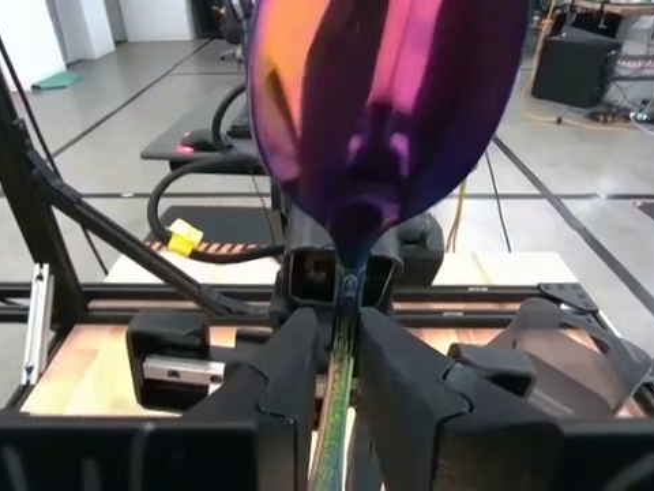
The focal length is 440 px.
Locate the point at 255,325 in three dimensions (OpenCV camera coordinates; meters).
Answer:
(-0.102, 0.112, 0.618)

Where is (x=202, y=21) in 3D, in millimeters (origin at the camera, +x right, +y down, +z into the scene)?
(-1745, -3129, 6061)

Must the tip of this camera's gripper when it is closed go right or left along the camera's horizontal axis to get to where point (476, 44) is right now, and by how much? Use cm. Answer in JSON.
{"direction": "right", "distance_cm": 2.2}

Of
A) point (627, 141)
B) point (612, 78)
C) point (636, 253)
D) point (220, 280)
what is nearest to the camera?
point (220, 280)

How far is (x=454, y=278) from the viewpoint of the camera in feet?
2.289

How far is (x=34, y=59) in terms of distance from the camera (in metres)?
4.735

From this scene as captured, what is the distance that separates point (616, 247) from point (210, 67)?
4765mm

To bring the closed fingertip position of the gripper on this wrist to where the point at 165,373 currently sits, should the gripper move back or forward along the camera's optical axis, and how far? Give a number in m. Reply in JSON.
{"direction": "forward", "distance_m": 0.093}

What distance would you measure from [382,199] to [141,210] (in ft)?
8.805

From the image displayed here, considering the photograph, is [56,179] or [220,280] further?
[220,280]

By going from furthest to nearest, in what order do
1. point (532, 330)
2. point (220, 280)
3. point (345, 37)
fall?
point (220, 280), point (532, 330), point (345, 37)

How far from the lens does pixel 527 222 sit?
2.425m

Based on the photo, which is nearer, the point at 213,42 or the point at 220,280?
the point at 220,280

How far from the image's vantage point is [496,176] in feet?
9.600

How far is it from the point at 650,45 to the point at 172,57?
5270 millimetres

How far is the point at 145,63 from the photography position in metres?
5.560

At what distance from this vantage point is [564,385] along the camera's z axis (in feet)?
1.772

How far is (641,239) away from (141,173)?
295.8cm

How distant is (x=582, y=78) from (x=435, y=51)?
459.5cm

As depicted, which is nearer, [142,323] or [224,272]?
[142,323]

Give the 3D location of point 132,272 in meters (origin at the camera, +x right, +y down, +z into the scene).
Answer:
(-0.317, 0.043, 0.701)

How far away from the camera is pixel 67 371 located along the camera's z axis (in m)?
0.545

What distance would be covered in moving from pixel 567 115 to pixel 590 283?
96.89 inches

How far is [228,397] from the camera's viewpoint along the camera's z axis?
0.204 feet

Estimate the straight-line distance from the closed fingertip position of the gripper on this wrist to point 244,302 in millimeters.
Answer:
550

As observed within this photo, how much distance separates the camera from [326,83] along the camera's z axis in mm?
80

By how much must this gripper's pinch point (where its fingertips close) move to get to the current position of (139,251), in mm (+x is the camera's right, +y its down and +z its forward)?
(-246, -11, 446)
